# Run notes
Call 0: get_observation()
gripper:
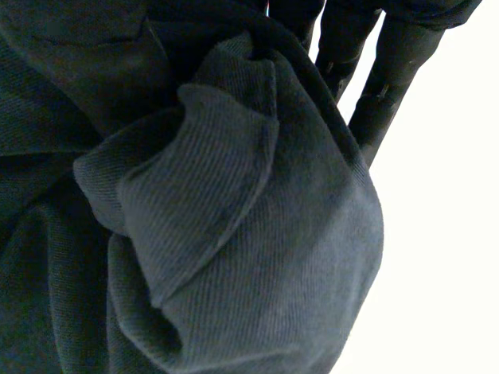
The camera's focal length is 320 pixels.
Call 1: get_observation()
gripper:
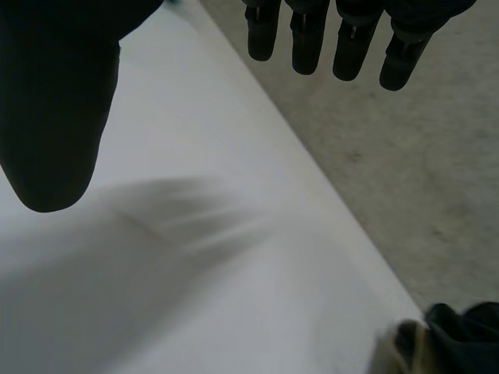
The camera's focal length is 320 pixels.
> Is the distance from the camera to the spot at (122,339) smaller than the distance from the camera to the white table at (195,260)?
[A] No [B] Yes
[B]
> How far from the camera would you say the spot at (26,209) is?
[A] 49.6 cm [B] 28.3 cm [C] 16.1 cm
[C]
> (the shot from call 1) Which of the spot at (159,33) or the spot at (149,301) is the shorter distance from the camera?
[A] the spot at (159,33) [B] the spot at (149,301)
[B]
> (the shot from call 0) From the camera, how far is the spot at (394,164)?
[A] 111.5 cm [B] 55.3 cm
[B]
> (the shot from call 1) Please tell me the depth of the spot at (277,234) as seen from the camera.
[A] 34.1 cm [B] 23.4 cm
[A]
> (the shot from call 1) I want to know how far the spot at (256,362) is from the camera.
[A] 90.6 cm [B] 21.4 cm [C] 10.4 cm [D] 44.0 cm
[B]
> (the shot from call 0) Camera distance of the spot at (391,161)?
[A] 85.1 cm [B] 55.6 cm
[B]
